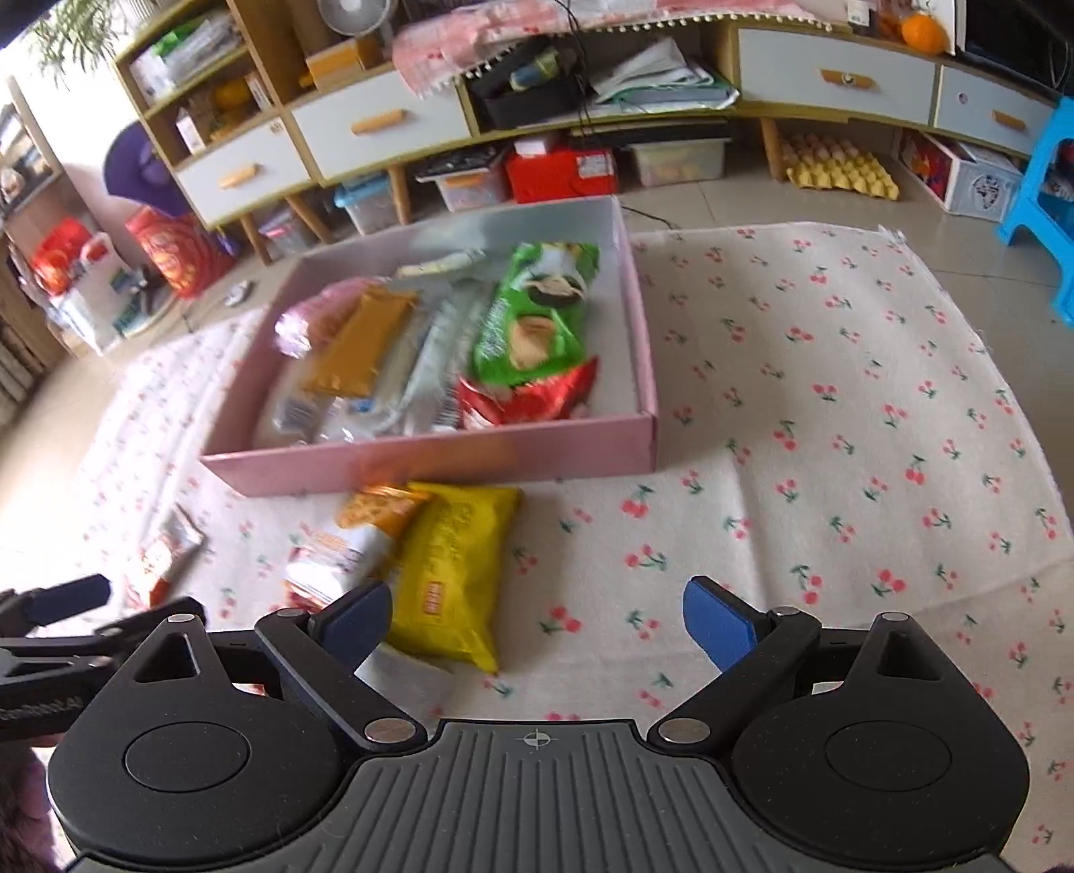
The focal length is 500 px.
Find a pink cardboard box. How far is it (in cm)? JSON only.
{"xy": [613, 440], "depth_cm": 21.6}
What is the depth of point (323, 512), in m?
0.26
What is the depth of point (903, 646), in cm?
7.0
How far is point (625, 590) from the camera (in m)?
0.21
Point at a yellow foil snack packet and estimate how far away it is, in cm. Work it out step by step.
Position in the image: (445, 580)
Endpoints: (397, 566), (499, 580)
Size in pixels = √((499 − 397)² + (580 − 566)²) = 103 px
Actual size ≈ 4.4 cm
Distance from the camera = focal length × actual size ÷ size in pixels = 500 × 4.4 ÷ 103 = 21.4 cm
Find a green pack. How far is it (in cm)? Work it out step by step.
Position in the image: (531, 334)
Endpoints: (490, 307), (583, 320)
Size in pixels = √((583 − 490)² + (320 − 307)²) = 94 px
Actual size ≈ 5.0 cm
Distance from the camera = focal length × actual size ÷ size in pixels = 500 × 5.0 ÷ 94 = 26.6 cm
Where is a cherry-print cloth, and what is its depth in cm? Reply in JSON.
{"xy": [852, 462], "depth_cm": 21.6}
